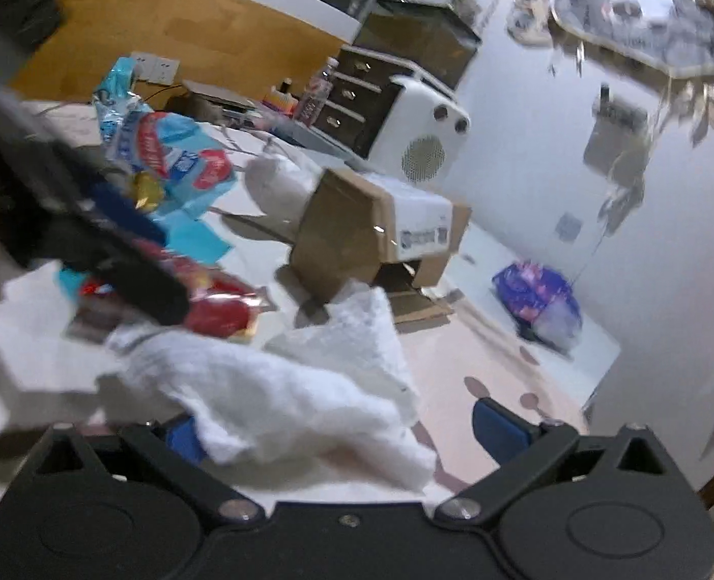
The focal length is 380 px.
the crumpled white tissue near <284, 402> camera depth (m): 0.130
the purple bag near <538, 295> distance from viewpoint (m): 0.416
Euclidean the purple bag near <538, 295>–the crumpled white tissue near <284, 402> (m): 0.377
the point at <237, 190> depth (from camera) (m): 0.379
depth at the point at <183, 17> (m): 0.846
